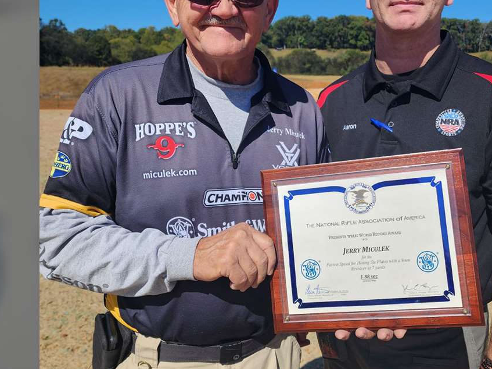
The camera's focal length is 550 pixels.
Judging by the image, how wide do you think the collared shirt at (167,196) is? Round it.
20 inches
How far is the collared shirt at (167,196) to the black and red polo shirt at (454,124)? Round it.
21 inches
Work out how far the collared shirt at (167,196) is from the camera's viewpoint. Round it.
36 inches
